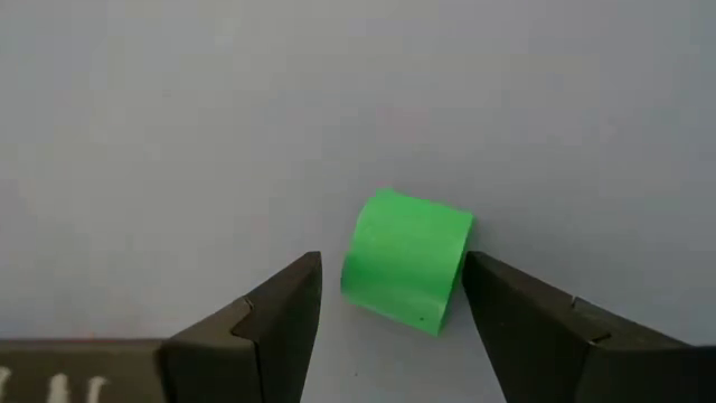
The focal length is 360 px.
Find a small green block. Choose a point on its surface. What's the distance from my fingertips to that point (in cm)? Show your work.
Where the fingertips would meet: at (393, 264), depth ≈ 10.9 cm
Small green block: at (405, 260), depth ≈ 9.6 cm
Ahead = object depth − fingertip depth = 9.6 − 10.9 = -1.3 cm
Right of the fingertips ≈ 0.2 cm
Down from the fingertips ≈ -0.3 cm
Straight-line distance = √(ahead² + right² + down²) = √((-1.3)² + 0.2² + (-0.3)²) = 1.3 cm
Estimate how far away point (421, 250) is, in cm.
9.6
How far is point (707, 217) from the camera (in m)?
0.09
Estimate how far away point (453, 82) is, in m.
0.11
